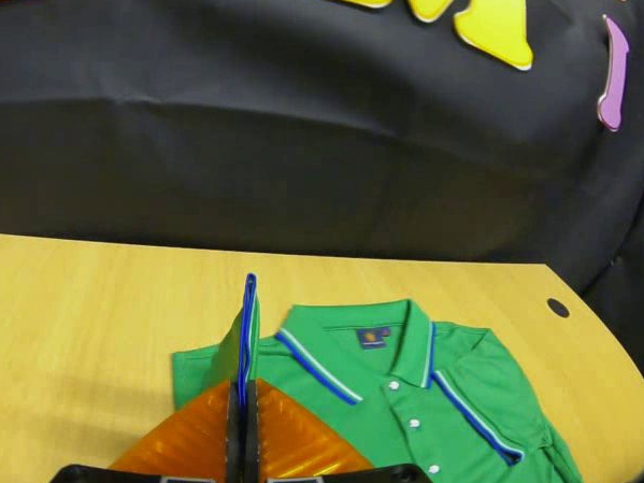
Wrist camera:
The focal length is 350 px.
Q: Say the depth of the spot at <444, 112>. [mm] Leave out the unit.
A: 388
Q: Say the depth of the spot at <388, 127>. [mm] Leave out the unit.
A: 381
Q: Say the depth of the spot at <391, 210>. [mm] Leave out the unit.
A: 458
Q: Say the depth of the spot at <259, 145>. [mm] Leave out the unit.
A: 350
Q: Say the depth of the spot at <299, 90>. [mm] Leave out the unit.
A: 326
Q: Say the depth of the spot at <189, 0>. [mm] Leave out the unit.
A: 233
